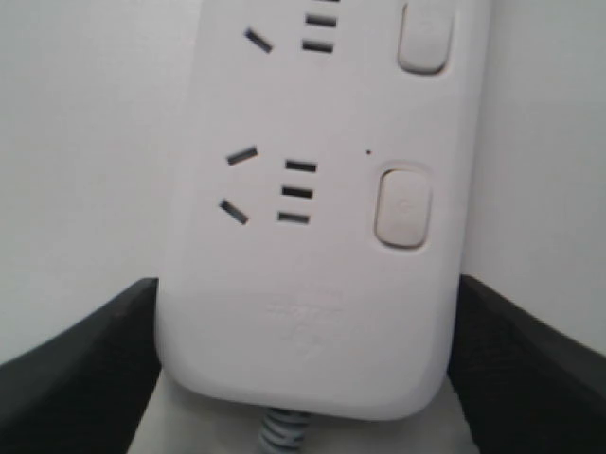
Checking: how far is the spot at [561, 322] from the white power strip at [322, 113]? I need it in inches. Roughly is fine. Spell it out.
four inches
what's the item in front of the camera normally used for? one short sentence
It's for plugging in electrical devices so they can get power.
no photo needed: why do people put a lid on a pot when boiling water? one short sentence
The lid keeps heat in so the water boils faster.
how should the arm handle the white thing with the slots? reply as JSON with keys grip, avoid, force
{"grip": "hold it by the long sides of the casing", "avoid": "pulling on the cord or poking anything into the slots", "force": "firm but moderate"}
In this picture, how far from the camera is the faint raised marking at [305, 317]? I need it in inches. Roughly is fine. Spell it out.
four inches
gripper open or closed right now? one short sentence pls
It's open, with the two dark fingers spread well apart.
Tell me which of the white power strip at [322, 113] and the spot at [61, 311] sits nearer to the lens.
the white power strip at [322, 113]
